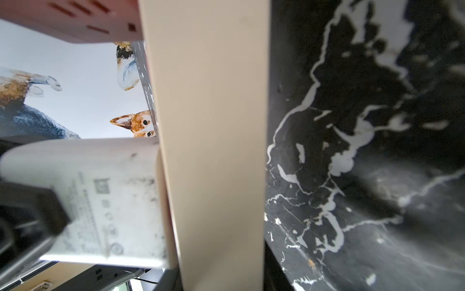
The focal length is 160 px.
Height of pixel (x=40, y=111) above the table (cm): 19.9
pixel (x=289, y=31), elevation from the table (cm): 0.0
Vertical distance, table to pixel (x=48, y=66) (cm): 14.2
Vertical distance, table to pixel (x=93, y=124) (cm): 12.4
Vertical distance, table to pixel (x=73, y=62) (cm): 9.9
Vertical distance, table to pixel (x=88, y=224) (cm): 9.9
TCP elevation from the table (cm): 4.8
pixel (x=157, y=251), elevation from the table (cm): 8.0
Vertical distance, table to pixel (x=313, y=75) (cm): 0.0
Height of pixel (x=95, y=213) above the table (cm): 9.5
